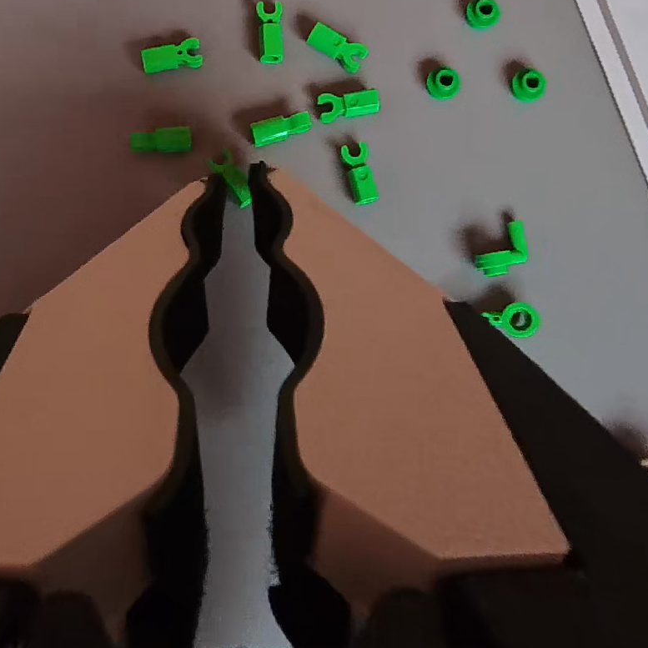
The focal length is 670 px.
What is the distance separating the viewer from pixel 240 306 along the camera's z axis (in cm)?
15.5

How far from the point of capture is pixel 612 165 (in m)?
0.169

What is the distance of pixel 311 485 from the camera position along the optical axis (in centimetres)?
7.4

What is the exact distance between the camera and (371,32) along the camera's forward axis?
158 mm

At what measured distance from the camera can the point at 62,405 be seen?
7.9cm

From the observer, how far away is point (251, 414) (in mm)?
156

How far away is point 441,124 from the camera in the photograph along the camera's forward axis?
162mm

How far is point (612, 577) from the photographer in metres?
0.070

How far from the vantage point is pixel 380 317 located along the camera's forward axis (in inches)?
3.82
